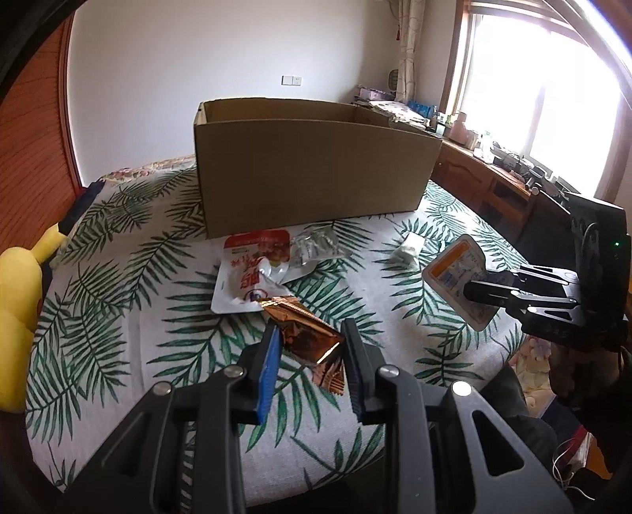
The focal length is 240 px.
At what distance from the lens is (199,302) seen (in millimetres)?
183

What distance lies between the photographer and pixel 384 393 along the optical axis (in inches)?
2.79

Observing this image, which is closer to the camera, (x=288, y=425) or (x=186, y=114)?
(x=288, y=425)

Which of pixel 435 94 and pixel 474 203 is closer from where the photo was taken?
pixel 474 203

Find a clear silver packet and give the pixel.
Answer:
(316,245)

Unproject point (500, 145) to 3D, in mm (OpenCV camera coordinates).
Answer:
(1311, -825, 1177)

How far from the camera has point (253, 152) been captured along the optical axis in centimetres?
19.7

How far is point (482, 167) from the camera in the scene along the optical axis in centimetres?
102.8

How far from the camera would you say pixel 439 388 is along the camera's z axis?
71 millimetres

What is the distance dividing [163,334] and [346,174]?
0.237m

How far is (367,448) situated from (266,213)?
231 millimetres

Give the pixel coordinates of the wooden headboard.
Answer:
(31,150)

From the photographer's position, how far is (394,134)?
0.779ft

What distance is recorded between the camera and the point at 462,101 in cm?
138.2

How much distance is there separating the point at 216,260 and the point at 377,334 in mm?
161

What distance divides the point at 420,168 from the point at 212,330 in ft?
1.021

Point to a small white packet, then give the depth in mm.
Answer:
(409, 245), 256 mm

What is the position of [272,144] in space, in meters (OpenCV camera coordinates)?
(-0.038, -0.107, 0.198)

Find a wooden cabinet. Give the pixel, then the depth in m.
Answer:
[482, 178], 1.049 m

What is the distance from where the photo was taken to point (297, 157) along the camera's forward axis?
217mm

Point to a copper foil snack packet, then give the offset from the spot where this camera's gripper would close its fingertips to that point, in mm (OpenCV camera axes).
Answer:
(308, 336), offset (-3, 0, -19)

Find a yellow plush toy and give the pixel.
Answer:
(19,300)

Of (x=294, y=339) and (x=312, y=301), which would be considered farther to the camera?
(x=312, y=301)
